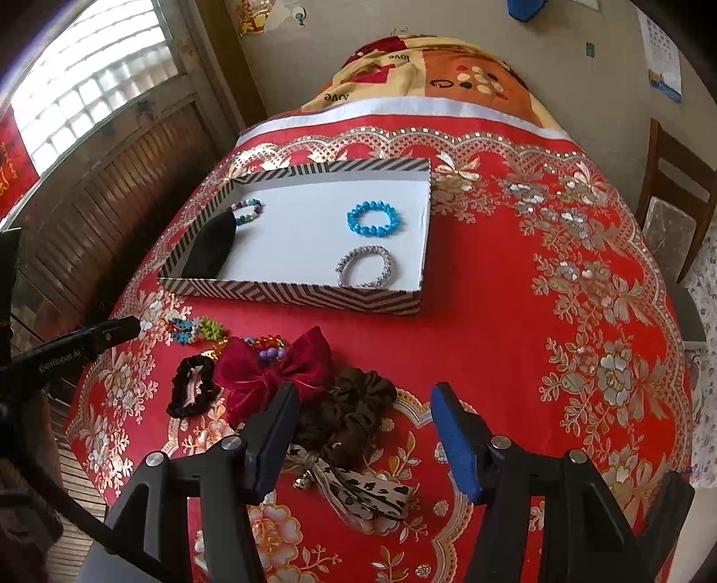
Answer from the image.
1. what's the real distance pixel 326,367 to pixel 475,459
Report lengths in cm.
About 14.9 cm.
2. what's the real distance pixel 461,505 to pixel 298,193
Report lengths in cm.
About 42.1 cm.
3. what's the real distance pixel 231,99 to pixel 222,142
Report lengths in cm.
About 15.2 cm.
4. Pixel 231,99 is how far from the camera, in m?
About 0.585 m.
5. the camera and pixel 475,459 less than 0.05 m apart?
No.
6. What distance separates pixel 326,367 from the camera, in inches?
About 8.1 in.
